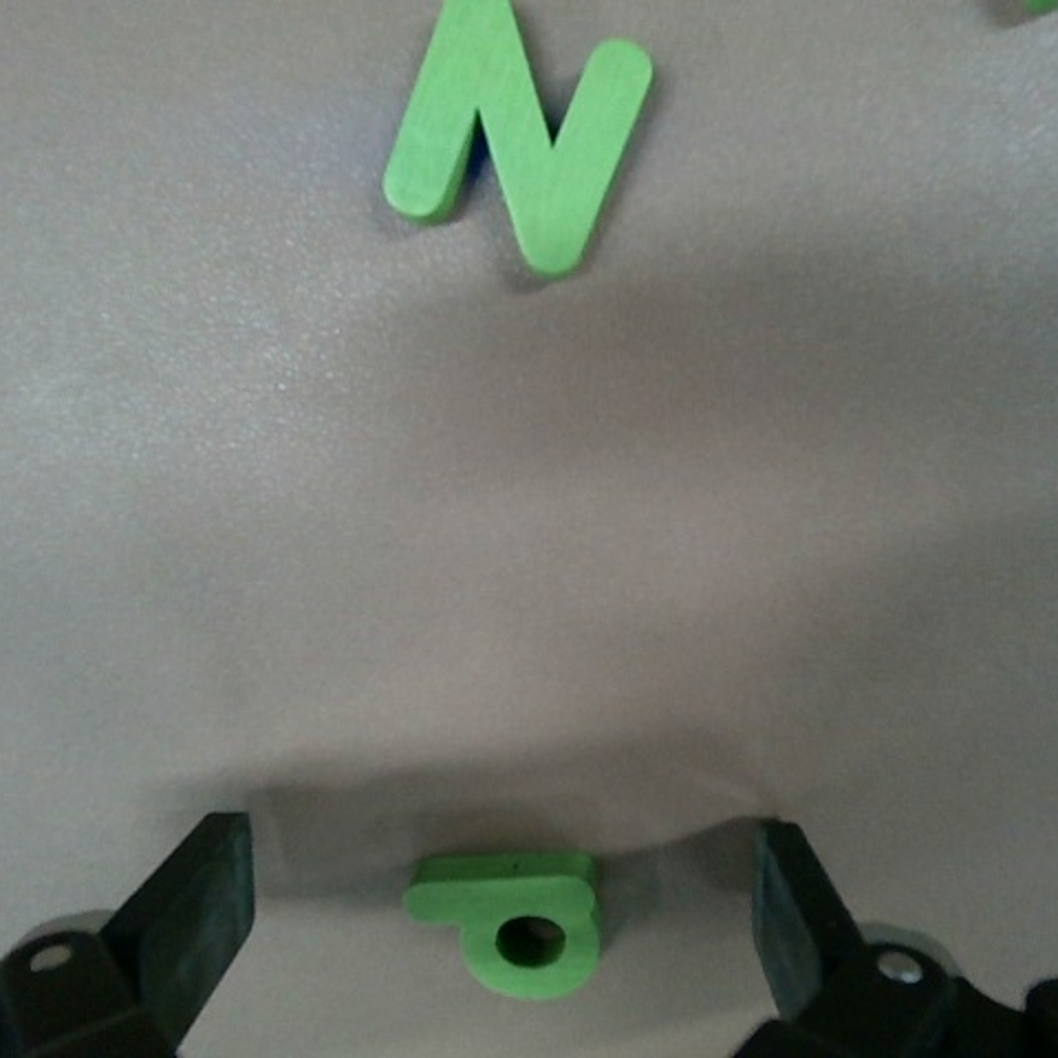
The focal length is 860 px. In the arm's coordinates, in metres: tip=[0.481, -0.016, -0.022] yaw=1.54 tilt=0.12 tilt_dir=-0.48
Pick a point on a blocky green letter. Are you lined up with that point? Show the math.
Blocky green letter: at (474, 76)
Where the gripper would land: (504, 861)
Offset right in the picture ~ 0.003 m
Offset up in the picture ~ 0.132 m
Picture right, in the arm's axes = (cos(yaw), sin(yaw)) = (cos(1.54), sin(1.54)) = (0.031, 1.000)
Picture up, in the arm's axes = (-sin(yaw), cos(yaw)) = (-1.000, 0.031)
Move = offset right * picture right + offset up * picture up = 0.003 * (0.031, 1.000) + 0.132 * (-1.000, 0.031) = (-0.132, 0.007) m
Goal = tip + move = (0.481, -0.016) + (-0.132, 0.007) = (0.349, -0.009) m
Distance to move = sqrt((-0.132)**2 + 0.007**2) = 0.132 m
Lined up (within 0.02 m)? 0.132 >= 0.02, so no
